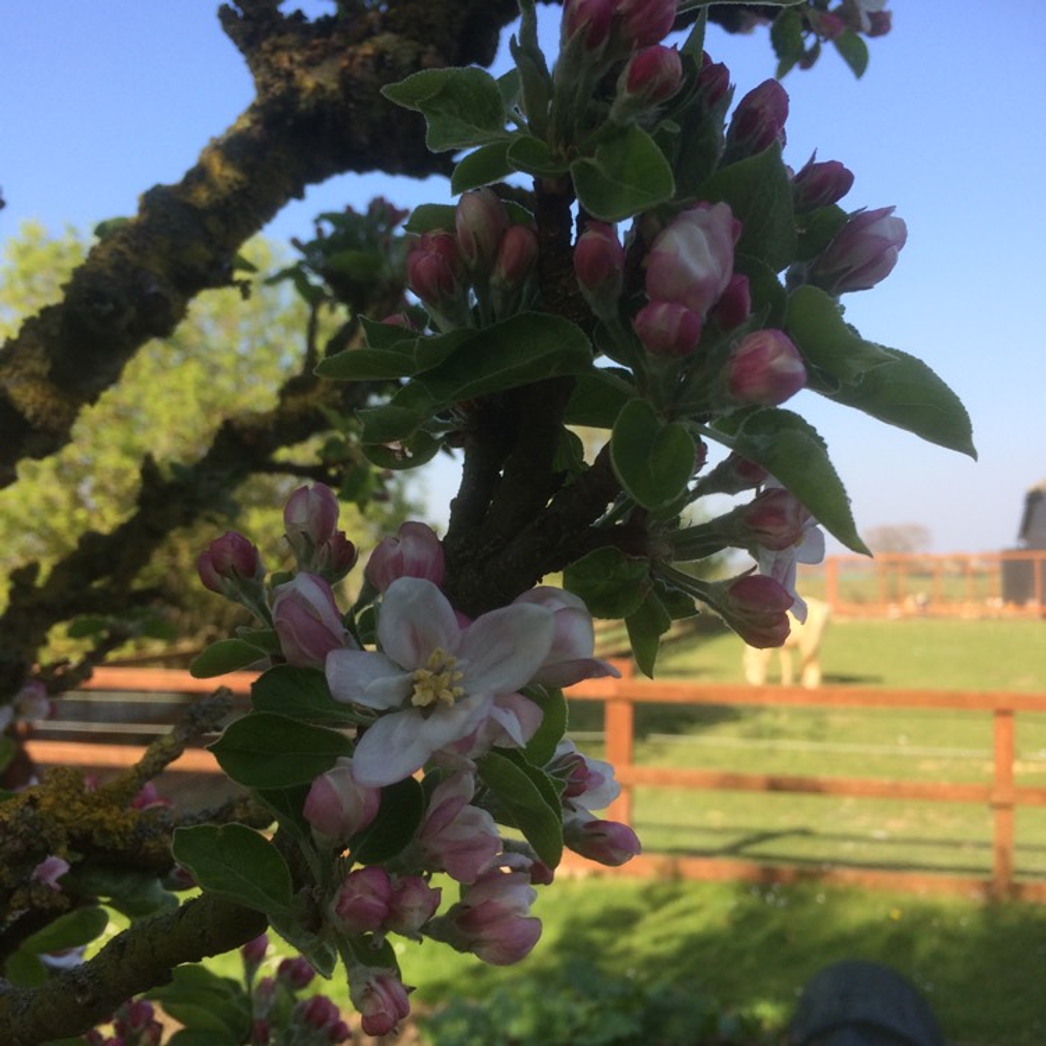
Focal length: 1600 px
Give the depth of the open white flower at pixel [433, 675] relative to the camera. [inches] 11.8 inches
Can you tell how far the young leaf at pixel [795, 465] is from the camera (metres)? 0.288 metres
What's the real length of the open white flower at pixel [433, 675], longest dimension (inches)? 1.7 inches
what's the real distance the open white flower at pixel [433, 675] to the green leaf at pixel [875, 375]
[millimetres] 104 millimetres
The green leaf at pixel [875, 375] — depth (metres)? 0.312 metres
